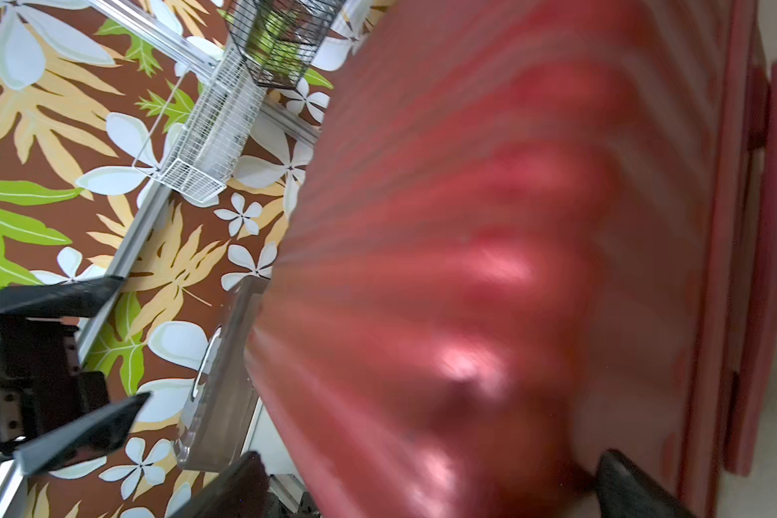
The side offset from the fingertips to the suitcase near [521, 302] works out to 2.7 cm right.
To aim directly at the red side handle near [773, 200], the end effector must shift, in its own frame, up.
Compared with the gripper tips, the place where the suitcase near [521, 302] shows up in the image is higher.
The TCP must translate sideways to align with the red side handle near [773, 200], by 17.9 cm right.
